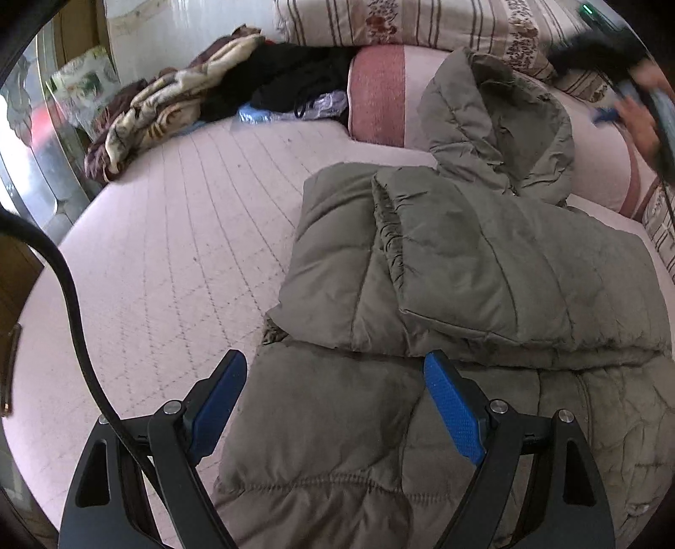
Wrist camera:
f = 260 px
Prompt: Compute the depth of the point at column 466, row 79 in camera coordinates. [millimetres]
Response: ~217 millimetres.

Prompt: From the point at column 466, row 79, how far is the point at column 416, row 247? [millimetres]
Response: ~282 millimetres.

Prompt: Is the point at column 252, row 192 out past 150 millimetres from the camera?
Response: Yes.

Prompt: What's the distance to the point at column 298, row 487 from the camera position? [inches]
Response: ~3.9 inches.

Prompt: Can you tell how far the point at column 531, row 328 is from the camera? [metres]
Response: ~0.121 metres.

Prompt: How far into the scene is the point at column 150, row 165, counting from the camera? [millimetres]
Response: ~392 millimetres.

